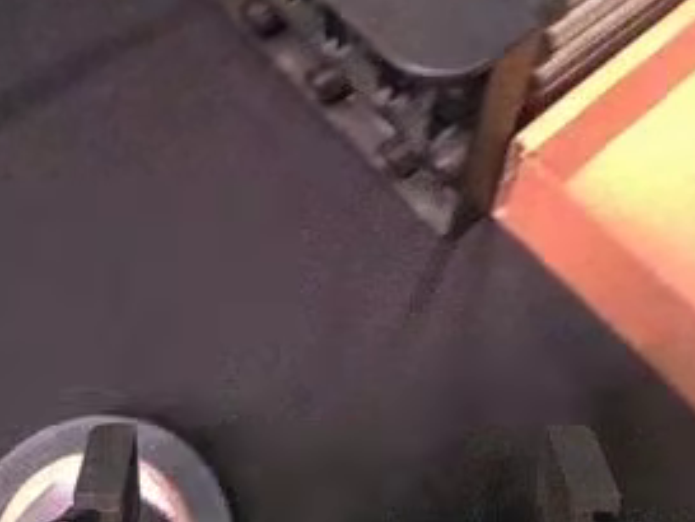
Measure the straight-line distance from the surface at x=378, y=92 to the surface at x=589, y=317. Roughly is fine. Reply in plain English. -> I get 8 cm.
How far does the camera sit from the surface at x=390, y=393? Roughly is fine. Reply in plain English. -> About 26 cm from the camera.
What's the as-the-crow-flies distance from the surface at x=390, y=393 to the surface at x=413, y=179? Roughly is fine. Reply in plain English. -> 6 cm or so.
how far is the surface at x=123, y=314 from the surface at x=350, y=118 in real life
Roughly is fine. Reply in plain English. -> Roughly 9 cm in a straight line.
